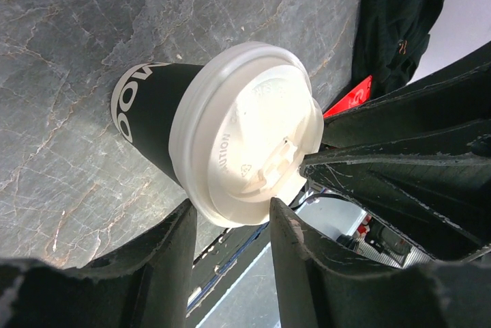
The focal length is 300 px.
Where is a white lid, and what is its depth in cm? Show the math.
Pixel: (248, 126)
Opposite edges: (211, 221), (279, 48)
Size in the image = √((279 - 211)² + (221 - 48)²) = 186 px
True size ≈ 8.1 cm
Distance = focal length · true size / size in the image = 300 · 8.1 / 186 = 13.1 cm
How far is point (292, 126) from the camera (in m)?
0.145
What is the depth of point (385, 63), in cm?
44.6
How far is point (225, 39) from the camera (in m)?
0.253
